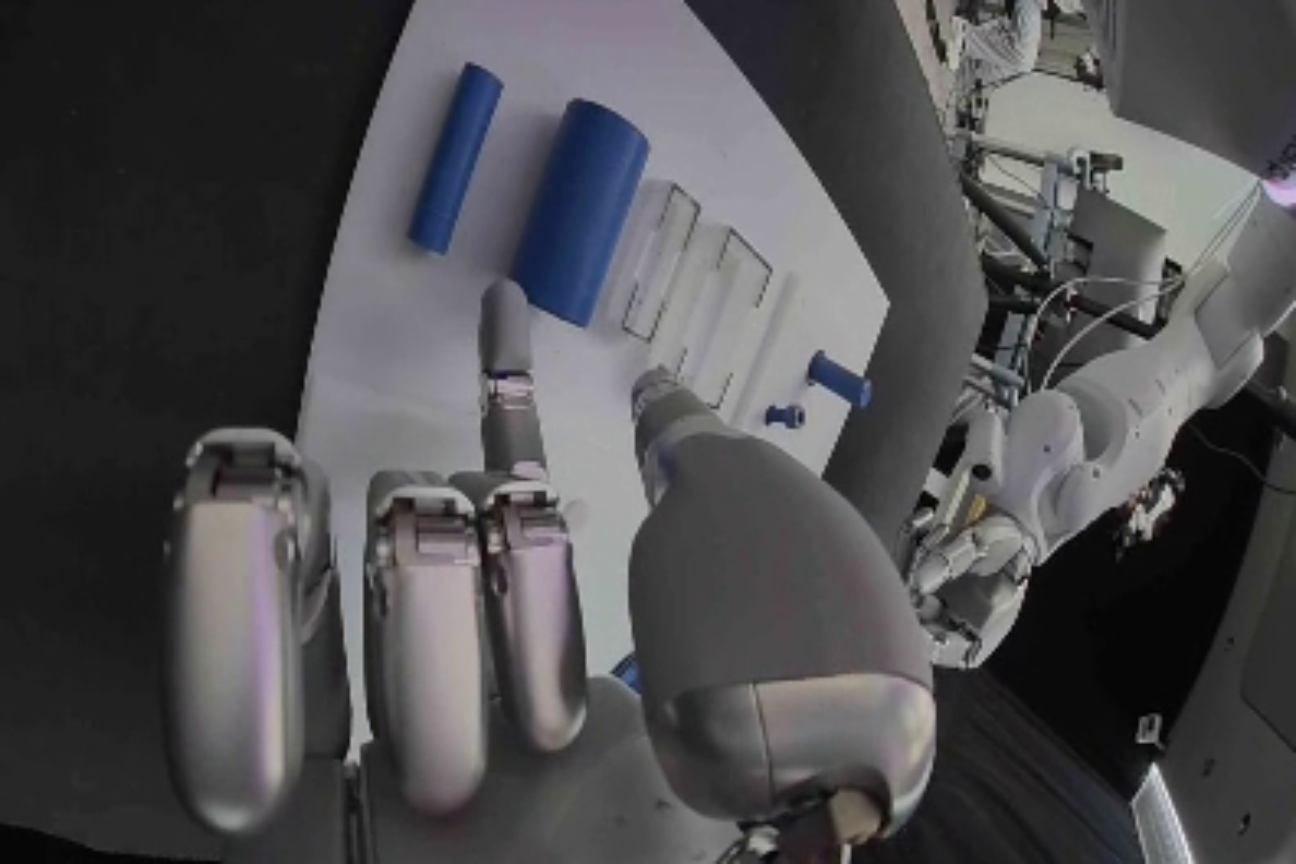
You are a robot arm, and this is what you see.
- Can you estimate how wide the cylinder near (x=594, y=175) actually is (inches)? Reply in plain English.
- Just about 1.1 in.
- Depth of the cylinder near (x=594, y=175) from the viewer (inches)? Reply in plain English.
- Roughly 5.4 in from the viewpoint.
